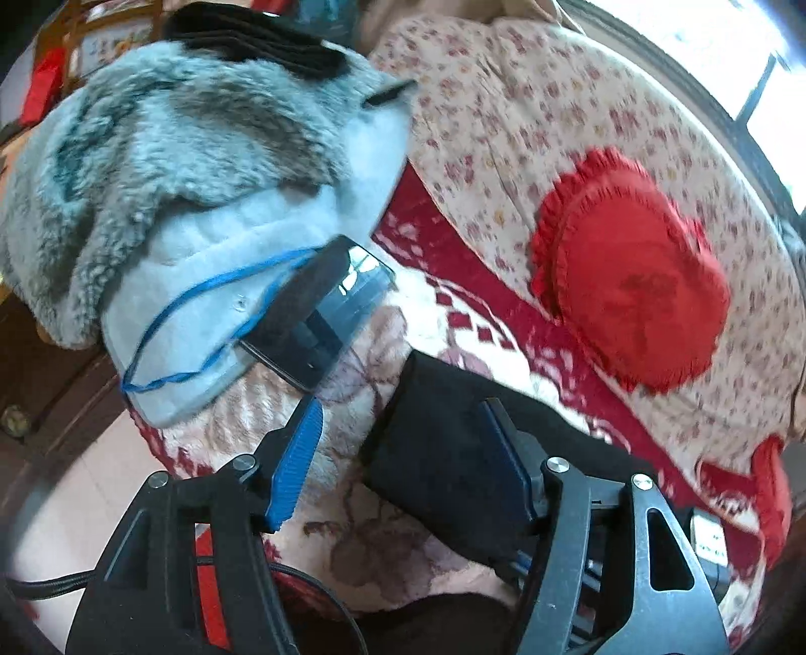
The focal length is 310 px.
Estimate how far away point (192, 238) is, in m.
0.176
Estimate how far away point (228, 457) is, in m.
0.190
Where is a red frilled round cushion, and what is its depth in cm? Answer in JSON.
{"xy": [630, 273], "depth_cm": 35.8}
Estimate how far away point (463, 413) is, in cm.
22.5
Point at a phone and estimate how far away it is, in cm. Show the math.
Position in the image: (315, 317)
Opposite edges: (285, 284), (353, 337)
Size in the image = √((353 − 285)² + (337 − 284)²) = 86 px
True size ≈ 7.5 cm
Depth = focal length × true size ÷ size in the image = 310 × 7.5 ÷ 86 = 27.0 cm
